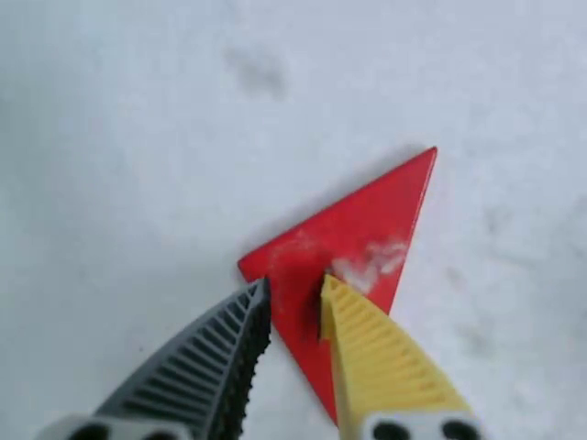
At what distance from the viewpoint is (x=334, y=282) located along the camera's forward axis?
4.74 inches

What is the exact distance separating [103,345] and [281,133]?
0.090 m

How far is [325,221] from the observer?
0.124 meters

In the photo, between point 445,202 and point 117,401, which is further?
point 445,202

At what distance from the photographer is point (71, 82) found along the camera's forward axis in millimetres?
125

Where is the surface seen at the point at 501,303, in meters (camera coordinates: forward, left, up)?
(0.125, -0.063, -0.025)

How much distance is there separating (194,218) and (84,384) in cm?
6.8

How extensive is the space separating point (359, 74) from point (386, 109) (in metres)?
0.012

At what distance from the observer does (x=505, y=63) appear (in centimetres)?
11.5

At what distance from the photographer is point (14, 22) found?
0.123m

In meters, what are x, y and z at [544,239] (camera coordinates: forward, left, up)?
(0.121, -0.073, -0.006)

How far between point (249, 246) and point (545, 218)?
8.8cm

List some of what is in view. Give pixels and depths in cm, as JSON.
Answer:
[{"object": "red triangle", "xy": [362, 234], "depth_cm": 12.4}, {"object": "bench", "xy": [120, 120], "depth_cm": 12.6}]

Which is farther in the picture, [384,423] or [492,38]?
[492,38]

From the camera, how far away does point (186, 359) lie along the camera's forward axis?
0.092 metres

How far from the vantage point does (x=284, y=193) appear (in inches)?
4.95

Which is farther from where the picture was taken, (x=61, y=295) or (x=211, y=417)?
(x=61, y=295)

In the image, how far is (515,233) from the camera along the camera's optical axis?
0.400 feet
